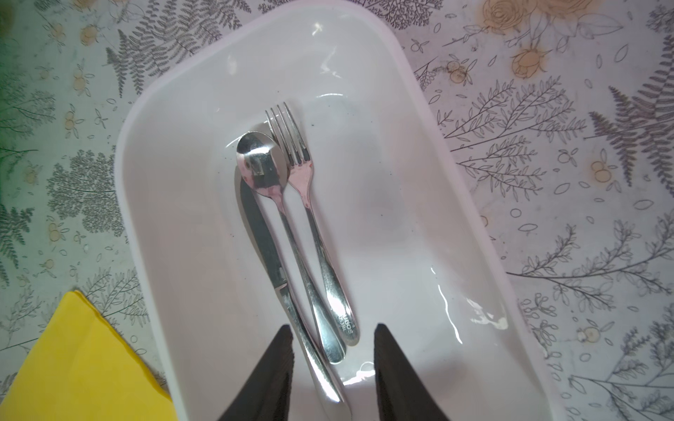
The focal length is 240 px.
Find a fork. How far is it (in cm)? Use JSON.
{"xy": [298, 155], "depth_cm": 18.0}
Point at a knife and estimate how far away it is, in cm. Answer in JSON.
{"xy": [328, 385], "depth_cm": 16.8}
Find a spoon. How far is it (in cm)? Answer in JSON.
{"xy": [260, 158], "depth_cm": 16.1}
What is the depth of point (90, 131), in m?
0.215
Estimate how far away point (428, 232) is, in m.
0.161
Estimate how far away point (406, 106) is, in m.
0.112
